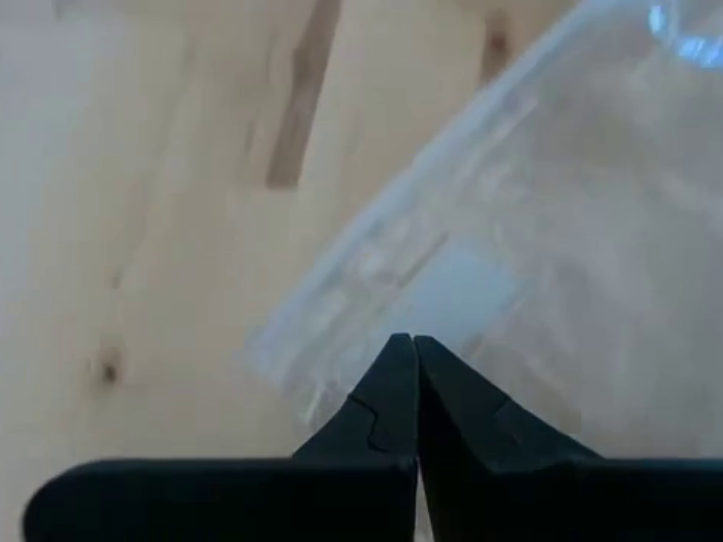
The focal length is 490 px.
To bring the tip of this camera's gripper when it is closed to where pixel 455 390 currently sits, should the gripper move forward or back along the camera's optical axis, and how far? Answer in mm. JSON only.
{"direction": "back", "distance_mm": 32}

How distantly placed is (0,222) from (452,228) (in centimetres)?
13.5

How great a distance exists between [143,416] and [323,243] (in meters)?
0.064

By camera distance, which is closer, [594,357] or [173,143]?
[594,357]

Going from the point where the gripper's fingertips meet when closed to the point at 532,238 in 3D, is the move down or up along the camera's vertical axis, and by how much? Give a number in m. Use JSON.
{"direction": "up", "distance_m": 0.029}

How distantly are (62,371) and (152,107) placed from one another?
83 mm

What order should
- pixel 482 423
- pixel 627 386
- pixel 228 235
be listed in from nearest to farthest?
pixel 482 423
pixel 627 386
pixel 228 235

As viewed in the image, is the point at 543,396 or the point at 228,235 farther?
the point at 228,235

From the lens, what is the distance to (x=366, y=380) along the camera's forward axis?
0.081 m

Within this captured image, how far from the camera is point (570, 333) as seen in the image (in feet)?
0.382

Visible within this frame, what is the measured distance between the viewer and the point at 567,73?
5.48 inches

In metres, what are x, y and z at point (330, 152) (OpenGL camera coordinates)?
(-0.009, 0.034, -0.141)

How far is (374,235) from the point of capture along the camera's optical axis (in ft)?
0.429

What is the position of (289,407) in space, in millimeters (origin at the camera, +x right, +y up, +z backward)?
(-17, -33, -119)

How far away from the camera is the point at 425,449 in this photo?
3.36 inches

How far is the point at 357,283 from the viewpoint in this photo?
127 mm

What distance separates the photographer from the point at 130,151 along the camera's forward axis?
0.492ft

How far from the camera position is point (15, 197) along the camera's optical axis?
0.494ft

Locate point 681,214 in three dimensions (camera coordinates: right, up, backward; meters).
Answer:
(0.081, 0.014, -0.122)

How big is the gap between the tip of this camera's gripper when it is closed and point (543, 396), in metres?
0.032

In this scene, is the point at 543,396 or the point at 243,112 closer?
the point at 543,396

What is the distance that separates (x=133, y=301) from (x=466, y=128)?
10.4 centimetres

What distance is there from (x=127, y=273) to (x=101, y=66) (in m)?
0.076

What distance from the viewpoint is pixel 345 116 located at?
0.144m

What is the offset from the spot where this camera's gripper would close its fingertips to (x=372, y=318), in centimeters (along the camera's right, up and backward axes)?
(-0.9, 0.8, -1.5)

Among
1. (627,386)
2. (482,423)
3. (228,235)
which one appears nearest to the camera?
(482,423)

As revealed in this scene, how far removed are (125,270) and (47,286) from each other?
0.024m
